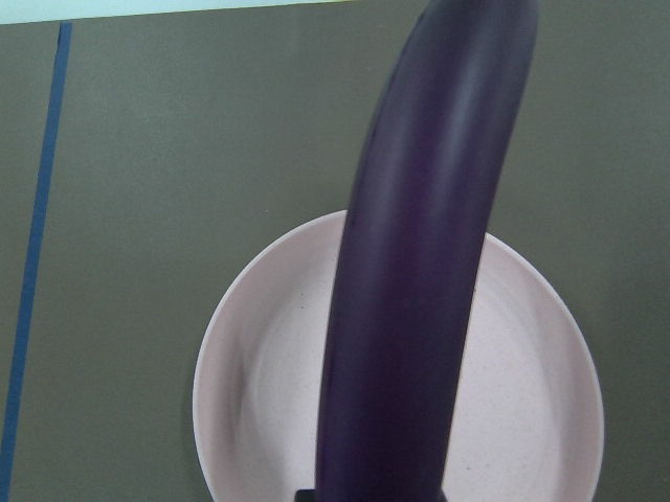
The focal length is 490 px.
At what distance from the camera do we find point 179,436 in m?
0.292

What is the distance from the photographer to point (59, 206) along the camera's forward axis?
329 mm

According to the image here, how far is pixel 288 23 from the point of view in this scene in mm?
310

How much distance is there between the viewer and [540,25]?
27.8 centimetres

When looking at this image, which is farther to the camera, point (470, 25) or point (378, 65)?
point (378, 65)

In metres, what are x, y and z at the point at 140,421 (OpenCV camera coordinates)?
(-0.119, 0.104, 0.298)

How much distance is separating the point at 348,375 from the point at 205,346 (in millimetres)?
197

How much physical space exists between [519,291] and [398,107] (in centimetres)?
19.4

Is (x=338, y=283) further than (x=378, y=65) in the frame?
No

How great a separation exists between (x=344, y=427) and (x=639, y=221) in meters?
0.239

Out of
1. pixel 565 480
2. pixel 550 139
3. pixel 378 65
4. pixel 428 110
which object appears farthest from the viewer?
pixel 378 65

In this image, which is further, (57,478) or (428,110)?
(57,478)

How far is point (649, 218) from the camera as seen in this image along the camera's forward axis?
0.836 feet

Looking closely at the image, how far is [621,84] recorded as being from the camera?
0.265 metres

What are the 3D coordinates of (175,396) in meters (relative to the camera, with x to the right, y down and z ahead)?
(-0.097, 0.088, 0.296)

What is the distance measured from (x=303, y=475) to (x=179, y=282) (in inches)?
5.36

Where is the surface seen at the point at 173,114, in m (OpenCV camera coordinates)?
(-0.106, -0.091, 0.319)

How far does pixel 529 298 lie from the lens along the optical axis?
244 mm

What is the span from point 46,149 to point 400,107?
0.338 m

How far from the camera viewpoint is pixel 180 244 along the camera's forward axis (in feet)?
1.009

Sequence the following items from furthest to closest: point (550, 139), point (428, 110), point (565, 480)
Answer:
point (550, 139) → point (565, 480) → point (428, 110)

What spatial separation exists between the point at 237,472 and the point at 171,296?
0.368 feet

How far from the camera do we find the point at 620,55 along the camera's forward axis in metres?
0.267
